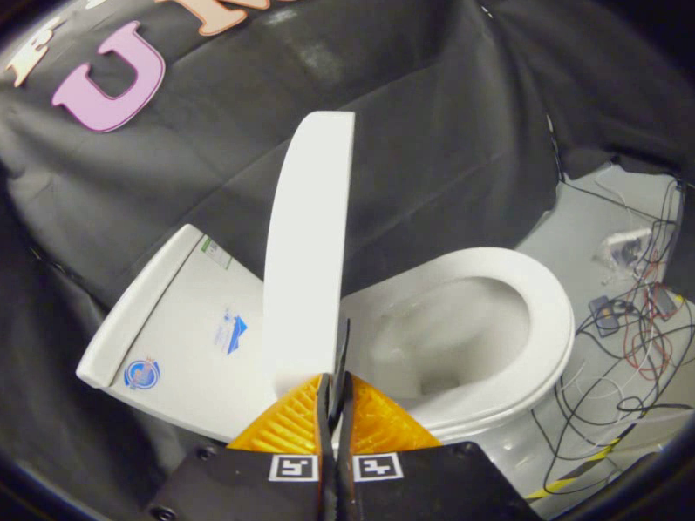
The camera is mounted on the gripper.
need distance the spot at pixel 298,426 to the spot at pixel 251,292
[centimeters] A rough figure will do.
I'd say 40 centimeters.
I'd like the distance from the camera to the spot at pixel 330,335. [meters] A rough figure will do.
Approximately 0.12 meters.
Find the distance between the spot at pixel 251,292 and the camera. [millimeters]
464 millimeters.
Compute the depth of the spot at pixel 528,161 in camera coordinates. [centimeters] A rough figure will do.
The camera is 74 centimeters from the spot at pixel 528,161.
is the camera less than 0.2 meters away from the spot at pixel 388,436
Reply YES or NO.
YES
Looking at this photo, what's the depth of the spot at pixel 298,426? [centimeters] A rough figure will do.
Roughly 9 centimeters.
